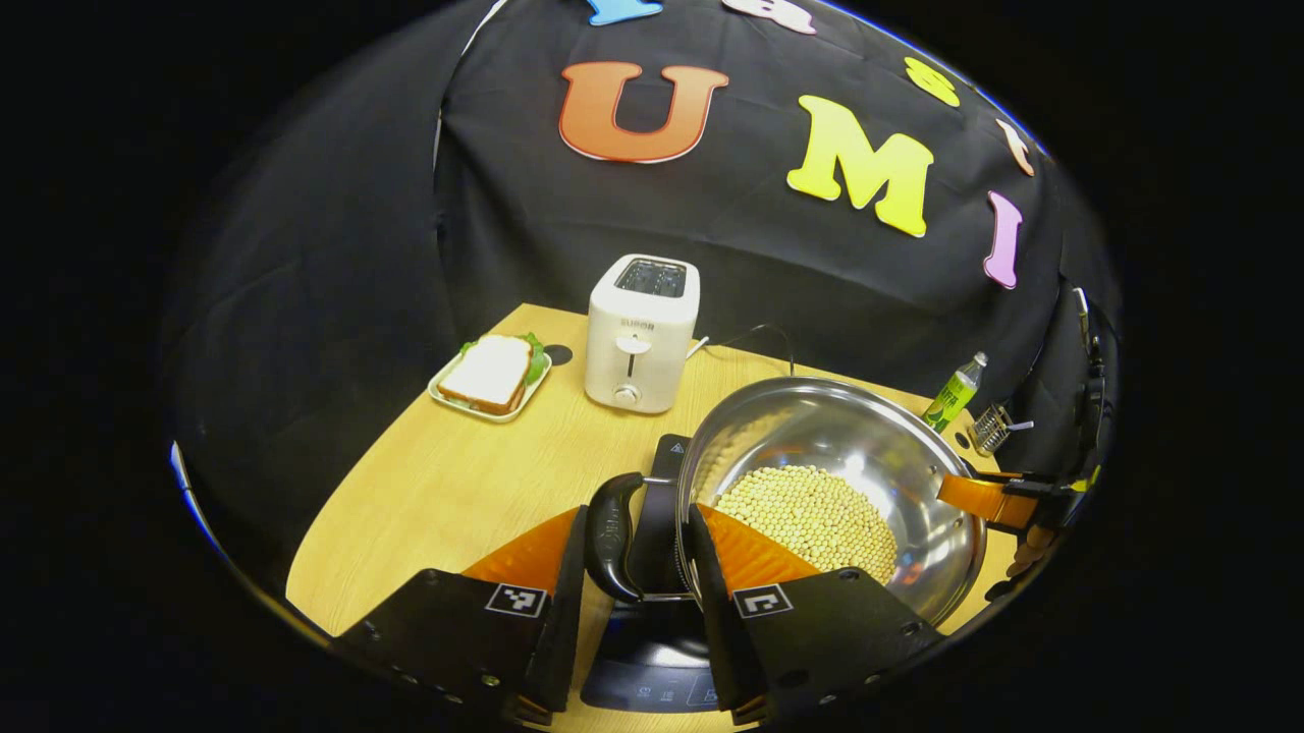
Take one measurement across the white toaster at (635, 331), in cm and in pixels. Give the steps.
Real size ≈ 10.9 cm
Edge pixels: (589, 323), (689, 342)
Apparent size = √((689 - 589)² + (342 - 323)²) = 102 px
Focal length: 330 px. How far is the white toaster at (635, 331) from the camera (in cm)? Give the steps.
Depth = focal length · real size / apparent size = 330 · 10.9 / 102 = 35.3 cm
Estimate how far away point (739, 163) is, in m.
0.459
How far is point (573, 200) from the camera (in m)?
0.512
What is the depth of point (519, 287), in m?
0.632
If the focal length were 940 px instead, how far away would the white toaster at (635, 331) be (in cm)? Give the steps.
Depth = focal length · real size / apparent size = 940 · 10.9 / 102 = 100.5 cm
